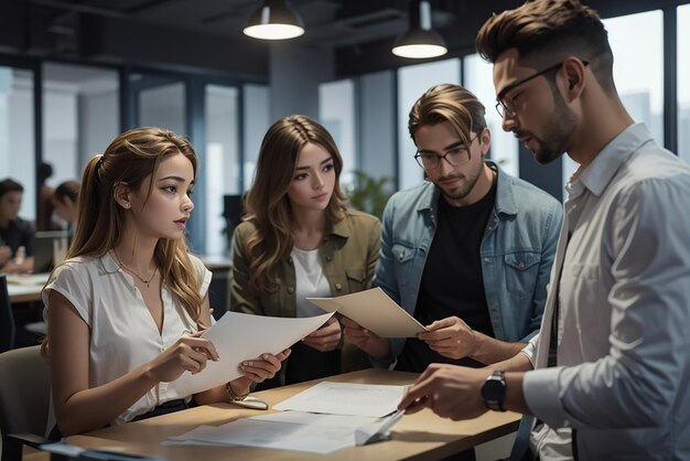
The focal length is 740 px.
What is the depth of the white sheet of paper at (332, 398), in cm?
196.3
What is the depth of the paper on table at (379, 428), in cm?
161.0
